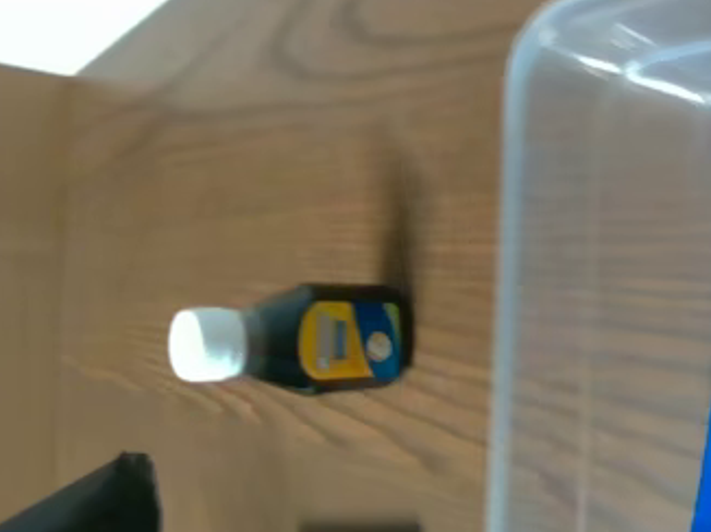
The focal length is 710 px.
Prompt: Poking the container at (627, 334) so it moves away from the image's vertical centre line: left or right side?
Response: left

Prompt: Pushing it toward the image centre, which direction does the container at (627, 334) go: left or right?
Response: left

